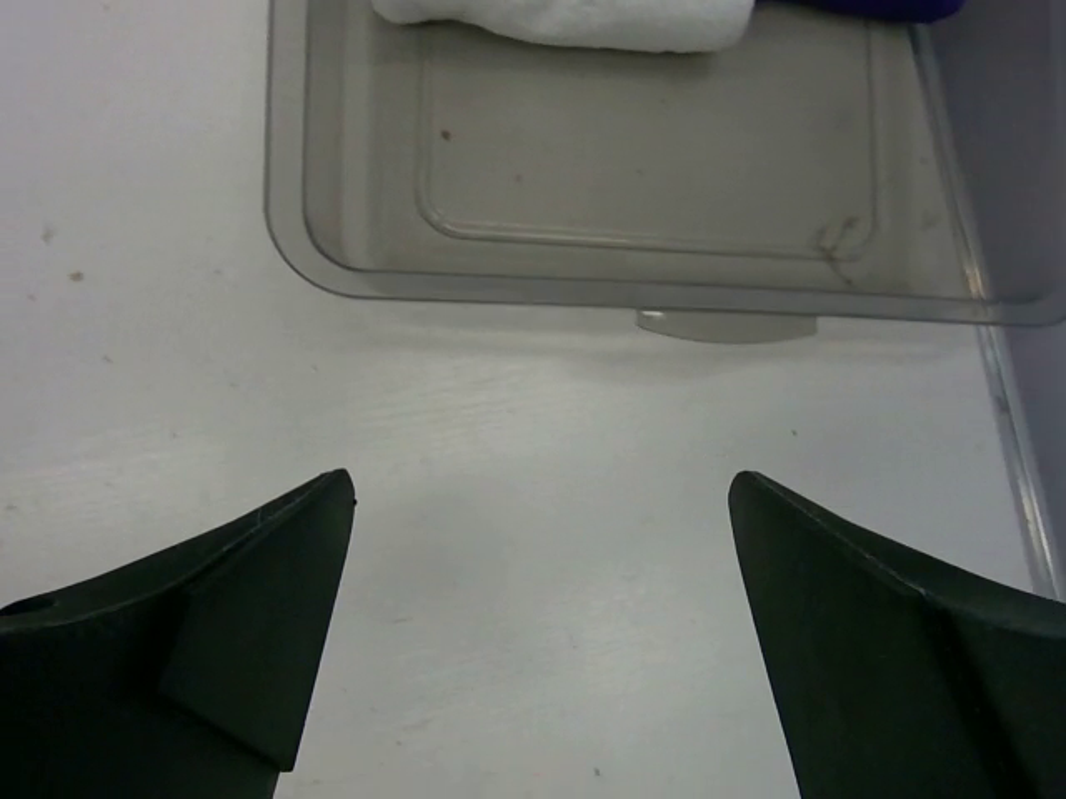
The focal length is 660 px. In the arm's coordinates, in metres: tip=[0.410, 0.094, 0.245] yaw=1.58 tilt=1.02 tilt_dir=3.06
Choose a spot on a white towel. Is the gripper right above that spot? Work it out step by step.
White towel: pixel (653, 25)
Going straight down, the gripper lands at: (488, 497)
Error right in the image: about 0.085 m
Error up in the image: about 0.263 m
Image right, in the arm's axes = (cos(yaw), sin(yaw)) = (cos(1.58), sin(1.58)) = (-0.009, 1.000)
Image up, in the arm's axes = (-sin(yaw), cos(yaw)) = (-1.000, -0.009)
Move = error right * image right + error up * image up = 0.085 * (-0.009, 1.000) + 0.263 * (-1.000, -0.009) = (-0.264, 0.083) m
Goal = tip + move = (0.410, 0.094) + (-0.264, 0.083) = (0.146, 0.177) m
Distance to move = sqrt((-0.264)^2 + 0.083^2) = 0.277 m
Lined up (within 0.02 m)? 0.277 >= 0.02, so no
